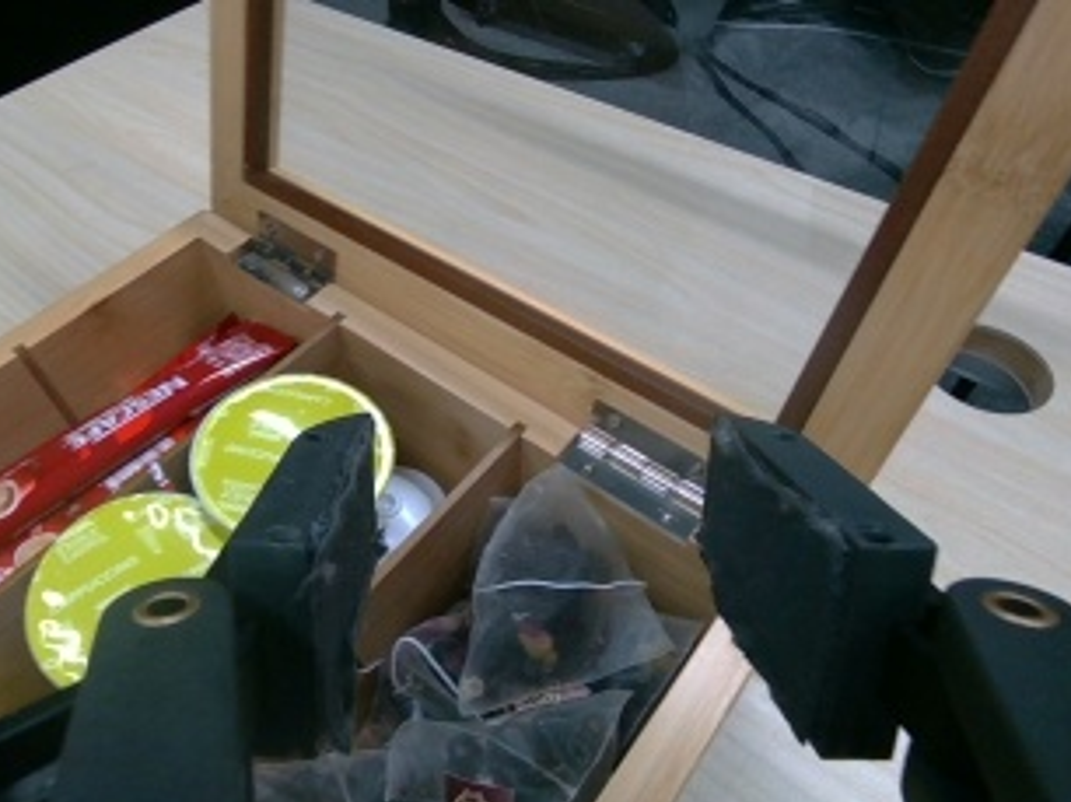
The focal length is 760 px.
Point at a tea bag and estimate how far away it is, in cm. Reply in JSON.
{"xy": [547, 607], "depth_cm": 17.8}
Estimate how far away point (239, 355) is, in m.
0.252
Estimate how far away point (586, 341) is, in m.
0.203
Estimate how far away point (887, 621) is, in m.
0.068
